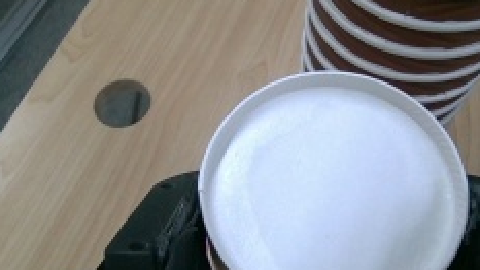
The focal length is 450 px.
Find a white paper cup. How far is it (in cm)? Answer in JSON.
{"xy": [332, 186], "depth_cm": 8.8}
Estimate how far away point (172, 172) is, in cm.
36.5
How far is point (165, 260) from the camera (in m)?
0.076
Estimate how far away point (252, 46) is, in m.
0.414
